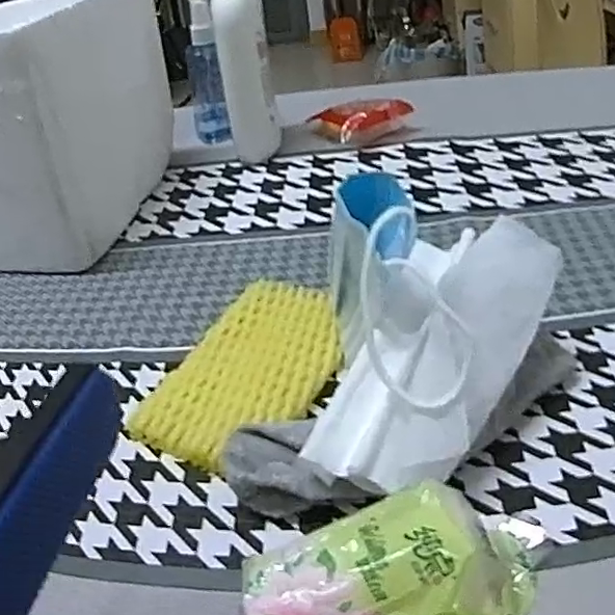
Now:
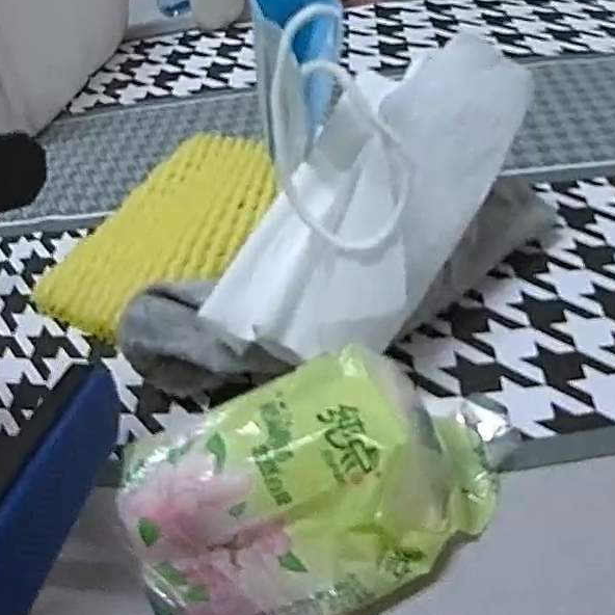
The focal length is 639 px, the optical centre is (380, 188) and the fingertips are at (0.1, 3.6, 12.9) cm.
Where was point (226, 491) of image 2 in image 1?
[336, 593]
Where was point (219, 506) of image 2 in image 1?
[331, 604]
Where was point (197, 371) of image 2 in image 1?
[291, 498]
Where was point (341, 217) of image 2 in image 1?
[410, 376]
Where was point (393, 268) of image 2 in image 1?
[458, 422]
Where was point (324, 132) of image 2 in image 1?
[390, 301]
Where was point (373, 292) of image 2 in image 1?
[442, 441]
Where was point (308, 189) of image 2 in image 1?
[382, 352]
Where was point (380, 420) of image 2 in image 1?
[454, 537]
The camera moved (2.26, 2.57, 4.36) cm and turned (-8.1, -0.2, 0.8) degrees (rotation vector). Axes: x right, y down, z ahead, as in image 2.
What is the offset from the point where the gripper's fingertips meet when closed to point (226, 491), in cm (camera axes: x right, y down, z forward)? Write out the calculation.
In image 1: (336, 593)
Lens distortion: large, but it mostly cancels out here
Without the rotation = (336, 593) rotated by (8.1, 0.2, -0.8) degrees = (346, 477)
Disparity in x = 346 - 226 = 120 px
Pixels from centre = 346 - 380 = -34 px
Depth = (focal length × move right - pixels from centre × move ahead) / disparity = (639 × 2.26 - (-34) × 4.36) / 120 = (1444.14 - (-148.24)) / 120 = 1592.38 / 120 = 13.3 cm
Right of the camera ≈ -3.6 cm
Down from the camera ≈ 7.1 cm
From the fingertips = (right, down, depth) - fingertips = (-3.6, 7.1, 13.3) - (0.1, 3.6, 12.9) = (-3.7, 3.5, 0.4) cm
Between the fingers? no
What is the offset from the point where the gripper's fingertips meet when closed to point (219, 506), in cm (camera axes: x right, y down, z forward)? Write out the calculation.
In image 1: (331, 604)
Lens distortion: large, but it mostly cancels out here
Without the rotation = (331, 604) rotated by (8.1, 0.2, -0.8) degrees = (342, 486)
Disparity in x = 342 - 219 = 123 px
Pixels from centre = 342 - 380 = -38 px
Depth = (focal length × move right - pixels from centre × move ahead) / disparity = (639 × 2.26 - (-38) × 4.36) / 123 = (1444.14 - (-165.68)) / 123 = 1609.82 / 123 = 13.1 cm
Right of the camera ≈ -3.7 cm
Down from the camera ≈ 7.3 cm
From the fingertips = (right, down, depth) - fingertips = (-3.7, 7.3, 13.1) - (0.1, 3.6, 12.9) = (-3.8, 3.7, 0.2) cm
Between the fingers? no
